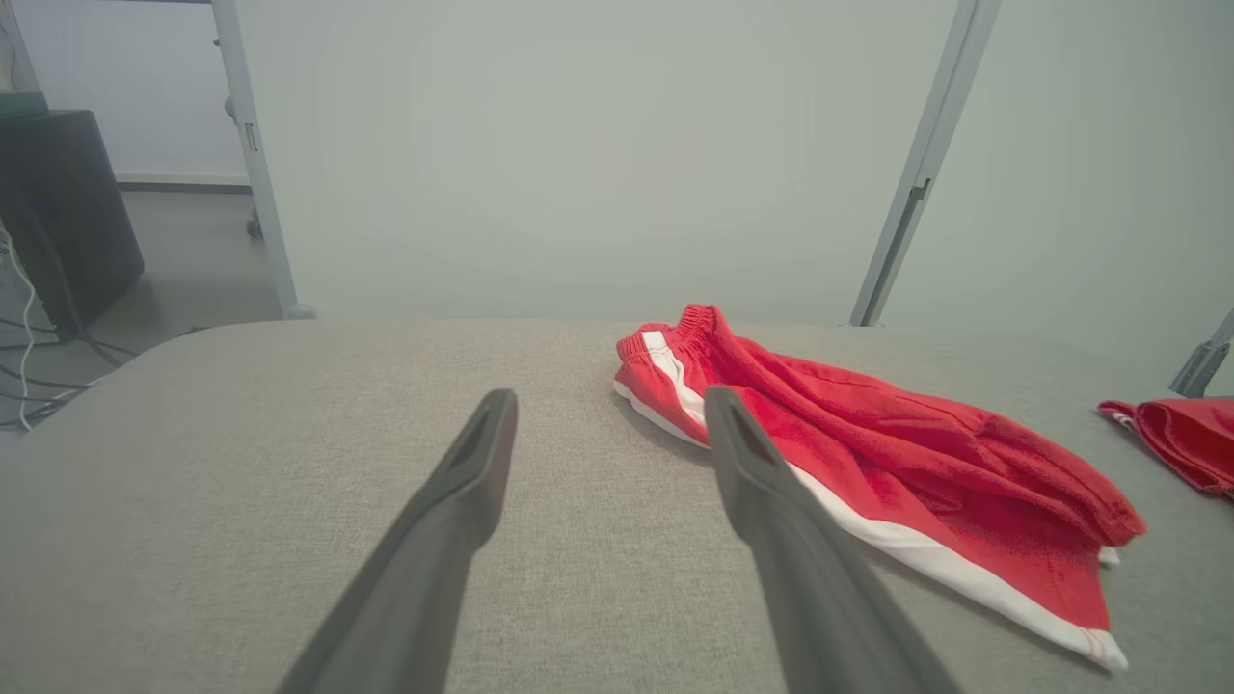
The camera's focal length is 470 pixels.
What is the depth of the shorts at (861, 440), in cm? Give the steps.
Actual size ≈ 29.5 cm
Edge pixels: (645, 326), (1099, 567)
Size in the image = √((1099 − 645)² + (567 − 326)²) = 514 px
Distance = focal length × actual size ÷ size in the image = 470 × 29.5 ÷ 514 = 27.0 cm
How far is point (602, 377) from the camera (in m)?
0.38
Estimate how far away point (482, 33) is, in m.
0.59
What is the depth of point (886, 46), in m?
0.66
